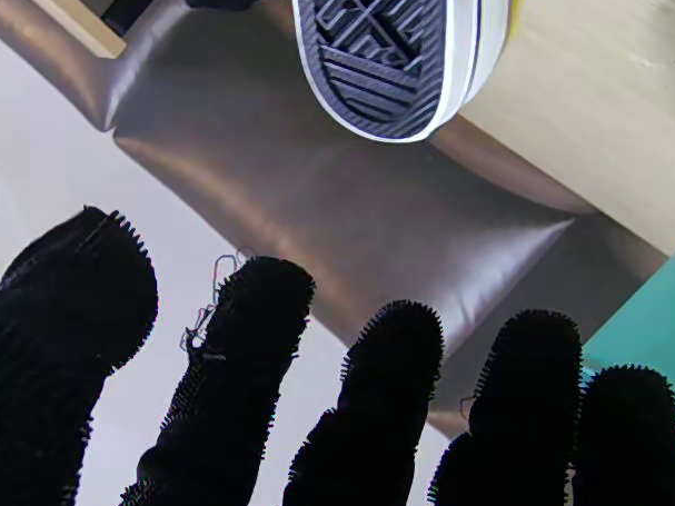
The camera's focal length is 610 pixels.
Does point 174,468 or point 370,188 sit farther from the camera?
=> That's point 370,188.
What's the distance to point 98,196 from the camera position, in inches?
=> About 22.8 in from the camera.
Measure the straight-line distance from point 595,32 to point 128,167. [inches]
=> Somewhere around 16.6 in.
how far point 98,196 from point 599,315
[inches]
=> ~18.0 in
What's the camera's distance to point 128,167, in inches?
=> Approximately 22.9 in.
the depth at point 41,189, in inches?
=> 23.2 in from the camera.
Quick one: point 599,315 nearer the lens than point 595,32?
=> No.
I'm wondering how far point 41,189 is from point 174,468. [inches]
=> About 22.1 in, straight-line.
